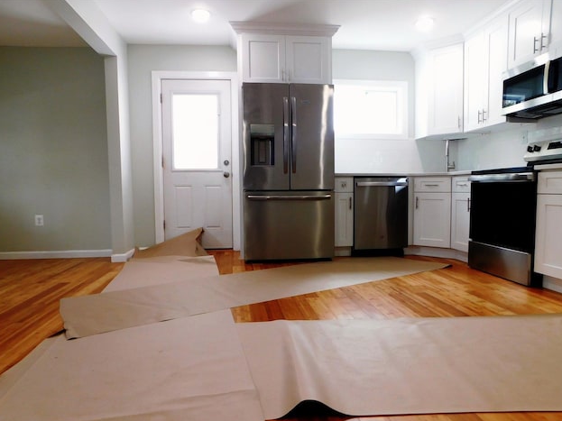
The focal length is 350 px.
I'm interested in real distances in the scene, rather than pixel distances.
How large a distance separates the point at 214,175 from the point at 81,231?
158cm

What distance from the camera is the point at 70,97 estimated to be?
12.4ft

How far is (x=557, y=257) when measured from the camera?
89.2 inches

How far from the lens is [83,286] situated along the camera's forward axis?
8.50ft

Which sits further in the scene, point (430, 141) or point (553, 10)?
point (430, 141)

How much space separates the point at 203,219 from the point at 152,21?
2.08 metres

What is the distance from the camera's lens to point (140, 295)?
2.28m

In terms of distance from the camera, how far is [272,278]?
2770 mm

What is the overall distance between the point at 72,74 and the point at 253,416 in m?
4.08

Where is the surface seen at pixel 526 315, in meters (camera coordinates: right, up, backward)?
(1.33, -0.57, -1.87)

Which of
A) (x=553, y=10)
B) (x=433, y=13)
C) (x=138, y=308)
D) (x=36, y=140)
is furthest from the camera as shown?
(x=36, y=140)

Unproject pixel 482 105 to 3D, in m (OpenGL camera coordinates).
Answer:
(1.94, 1.01, -3.34)

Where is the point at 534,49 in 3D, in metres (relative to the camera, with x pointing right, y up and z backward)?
(1.99, 1.27, -2.73)

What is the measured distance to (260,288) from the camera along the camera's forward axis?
2469 mm

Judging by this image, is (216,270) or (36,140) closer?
(216,270)

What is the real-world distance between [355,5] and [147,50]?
7.60 feet

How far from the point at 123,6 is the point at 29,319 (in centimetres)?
262

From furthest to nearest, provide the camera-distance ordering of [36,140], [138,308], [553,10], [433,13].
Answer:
[36,140] > [433,13] > [553,10] > [138,308]

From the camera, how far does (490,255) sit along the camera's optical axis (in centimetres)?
283

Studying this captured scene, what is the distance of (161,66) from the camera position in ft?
12.9

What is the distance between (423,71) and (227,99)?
225 centimetres

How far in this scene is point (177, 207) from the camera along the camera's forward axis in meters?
4.03
